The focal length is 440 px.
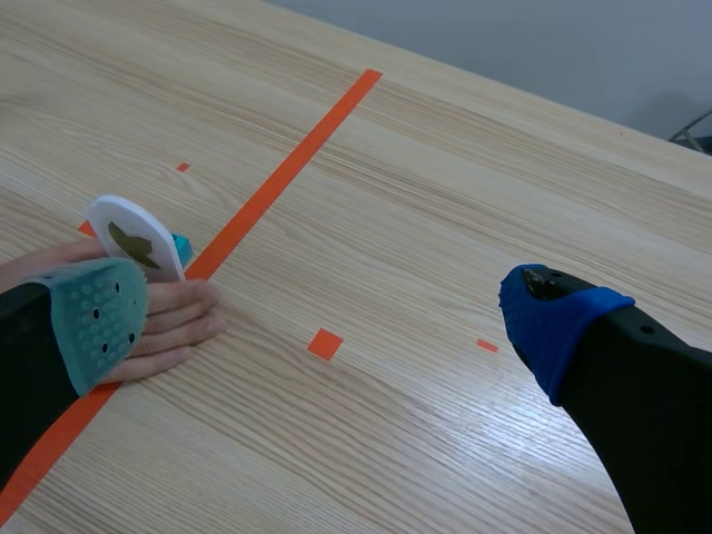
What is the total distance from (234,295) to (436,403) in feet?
0.55

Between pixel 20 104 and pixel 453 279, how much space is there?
17.72 inches

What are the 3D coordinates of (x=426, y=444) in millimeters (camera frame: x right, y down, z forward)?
(41, 117, 283)

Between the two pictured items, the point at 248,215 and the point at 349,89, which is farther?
the point at 349,89

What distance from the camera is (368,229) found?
1.232 ft

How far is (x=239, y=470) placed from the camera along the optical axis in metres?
0.27

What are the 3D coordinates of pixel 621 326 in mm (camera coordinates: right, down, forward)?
(45, 11, 76)

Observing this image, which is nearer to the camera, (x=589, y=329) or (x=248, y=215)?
(x=589, y=329)

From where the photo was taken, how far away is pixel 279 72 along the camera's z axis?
485 millimetres

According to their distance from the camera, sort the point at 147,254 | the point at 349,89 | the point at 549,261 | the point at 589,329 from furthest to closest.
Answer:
the point at 349,89 → the point at 549,261 → the point at 147,254 → the point at 589,329

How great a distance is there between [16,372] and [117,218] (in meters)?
0.23

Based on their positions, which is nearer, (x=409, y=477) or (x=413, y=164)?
(x=409, y=477)

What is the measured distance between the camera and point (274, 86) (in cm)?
47.2

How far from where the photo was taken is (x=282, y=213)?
1.238 feet

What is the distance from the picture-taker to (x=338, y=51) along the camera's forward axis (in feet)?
1.70

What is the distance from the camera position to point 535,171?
1.416 feet

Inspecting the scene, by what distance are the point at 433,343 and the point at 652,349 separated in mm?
258

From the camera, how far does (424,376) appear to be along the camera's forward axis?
0.31 meters

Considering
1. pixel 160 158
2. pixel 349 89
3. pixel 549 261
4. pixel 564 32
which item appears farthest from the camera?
pixel 564 32

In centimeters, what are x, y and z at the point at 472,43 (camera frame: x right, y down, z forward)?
(28.1, -56.9, 111.2)

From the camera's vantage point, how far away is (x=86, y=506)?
24.7 cm

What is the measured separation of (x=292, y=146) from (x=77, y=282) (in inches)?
14.02

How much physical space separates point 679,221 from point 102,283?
0.48 metres
